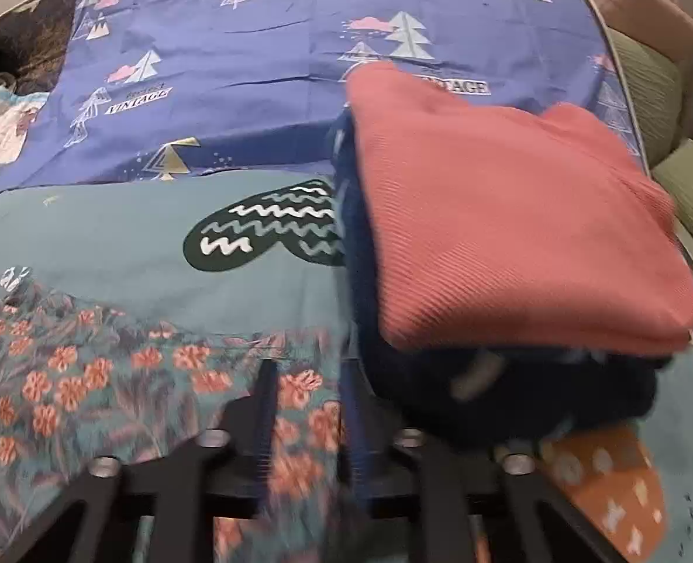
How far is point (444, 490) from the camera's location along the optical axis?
63 mm

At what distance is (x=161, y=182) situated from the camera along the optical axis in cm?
35.7

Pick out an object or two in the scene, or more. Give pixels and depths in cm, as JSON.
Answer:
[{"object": "folded coral knit garment", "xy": [514, 218], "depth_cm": 12.1}, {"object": "folded navy garment", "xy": [514, 393], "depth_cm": 15.1}]

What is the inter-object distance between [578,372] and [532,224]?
3.49 inches

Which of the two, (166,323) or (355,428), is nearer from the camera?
(355,428)

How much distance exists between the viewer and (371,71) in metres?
0.26

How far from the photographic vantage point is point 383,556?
12.8 cm

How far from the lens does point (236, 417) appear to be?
88 millimetres

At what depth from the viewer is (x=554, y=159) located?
165mm

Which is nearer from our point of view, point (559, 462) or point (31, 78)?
point (559, 462)

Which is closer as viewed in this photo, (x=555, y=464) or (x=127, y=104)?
(x=555, y=464)

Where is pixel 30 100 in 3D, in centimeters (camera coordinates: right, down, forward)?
(-88.4, -52.6, 63.0)

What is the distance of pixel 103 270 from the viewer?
0.24 m

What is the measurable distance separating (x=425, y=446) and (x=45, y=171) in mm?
748

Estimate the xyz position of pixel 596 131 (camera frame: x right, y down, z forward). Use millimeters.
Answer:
(188, -108, 202)

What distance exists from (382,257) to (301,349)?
0.11 meters

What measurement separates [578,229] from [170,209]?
12.40 inches

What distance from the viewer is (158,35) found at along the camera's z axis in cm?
65.4
